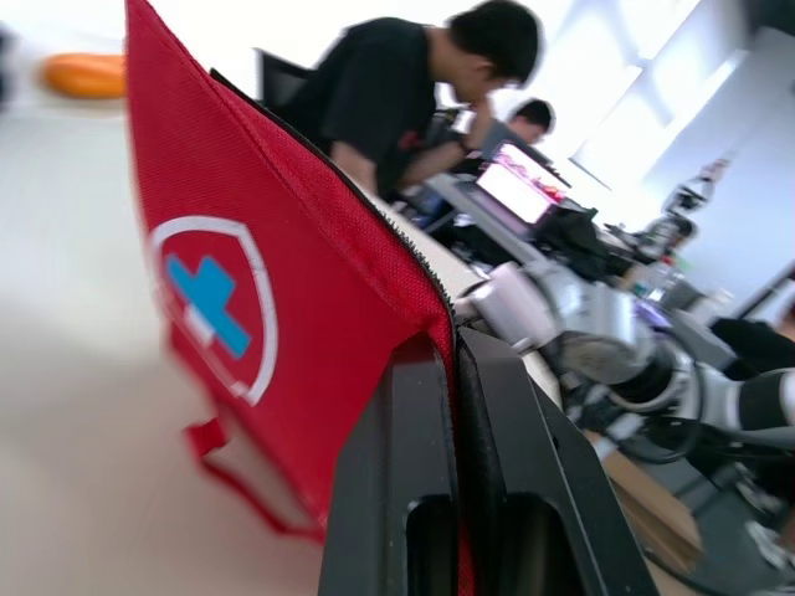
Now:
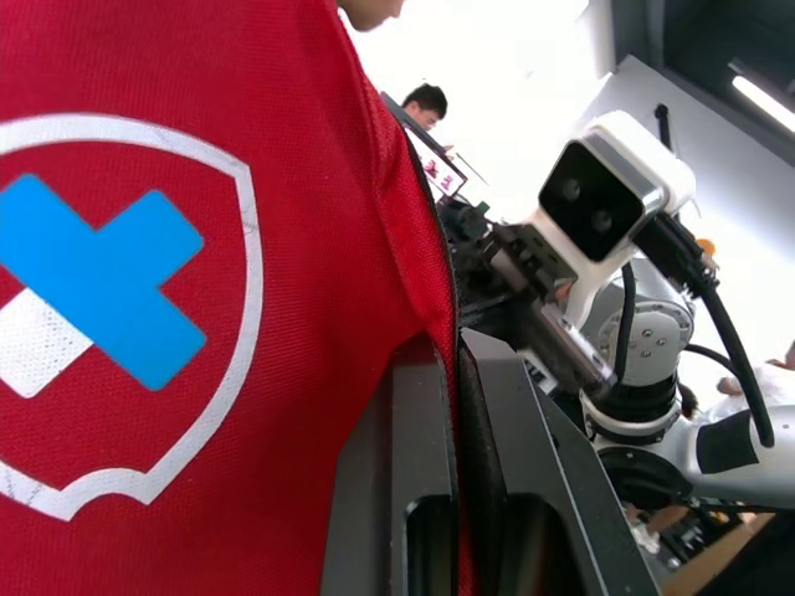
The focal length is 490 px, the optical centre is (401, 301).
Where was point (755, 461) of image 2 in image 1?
[786, 424]
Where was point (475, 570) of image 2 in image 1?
on the gripper
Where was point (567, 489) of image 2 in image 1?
on the gripper
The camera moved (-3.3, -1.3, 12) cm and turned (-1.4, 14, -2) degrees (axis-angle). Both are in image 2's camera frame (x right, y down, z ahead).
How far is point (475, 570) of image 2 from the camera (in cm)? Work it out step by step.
Same point in image 1: it moves with the camera, so can't triangulate
Depth ~ 6.9 cm
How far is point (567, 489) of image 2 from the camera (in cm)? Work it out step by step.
Same point in image 1: it moves with the camera, so can't triangulate
Depth ~ 6.1 cm
